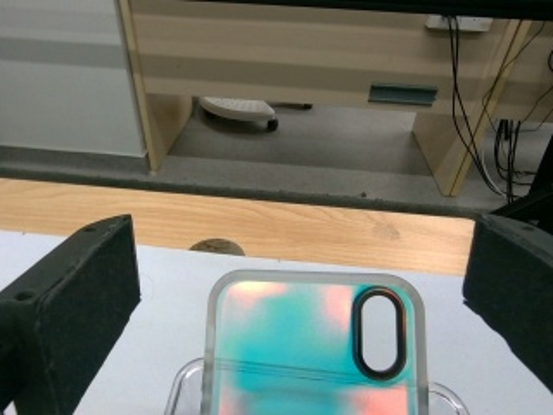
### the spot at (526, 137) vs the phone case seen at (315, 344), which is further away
The spot at (526, 137).

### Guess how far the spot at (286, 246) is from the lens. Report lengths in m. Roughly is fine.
About 0.32 metres.

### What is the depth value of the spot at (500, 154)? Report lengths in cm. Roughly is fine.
About 154 centimetres.

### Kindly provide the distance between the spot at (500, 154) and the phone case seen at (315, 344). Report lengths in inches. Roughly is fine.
About 66 inches.

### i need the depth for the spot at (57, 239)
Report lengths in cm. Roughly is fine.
About 29 centimetres.

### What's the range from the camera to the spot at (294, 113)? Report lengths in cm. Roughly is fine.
About 204 centimetres.

